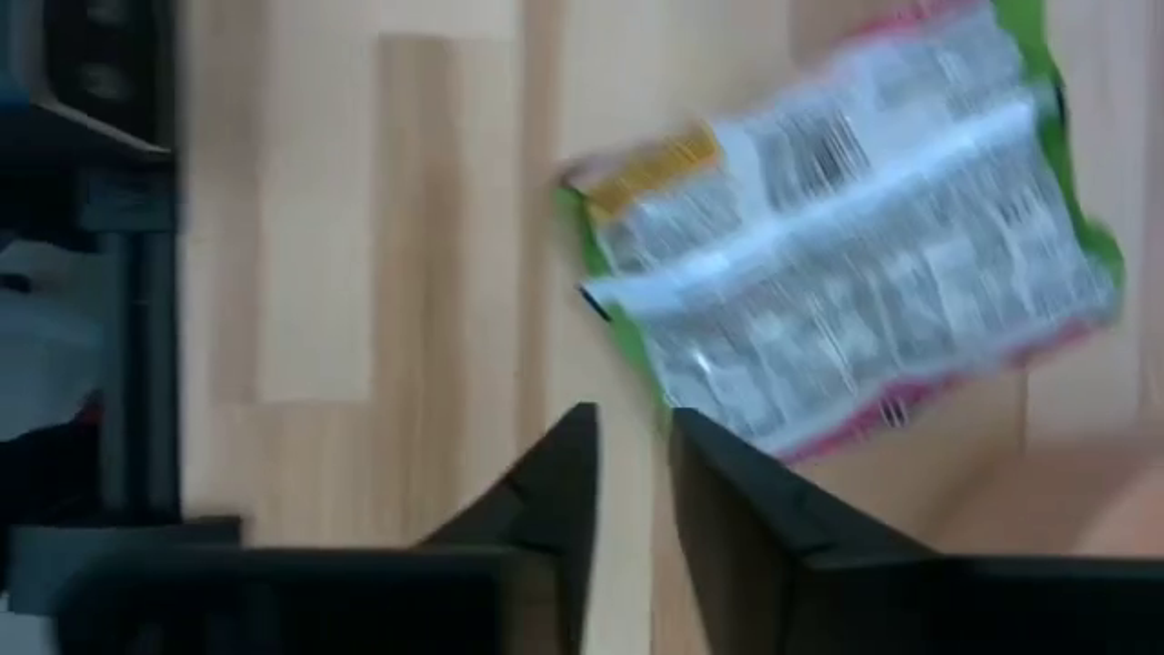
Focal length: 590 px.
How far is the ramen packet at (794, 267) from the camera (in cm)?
15.6
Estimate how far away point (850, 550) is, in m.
0.058
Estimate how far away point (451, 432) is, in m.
0.181
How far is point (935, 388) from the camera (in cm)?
16.5
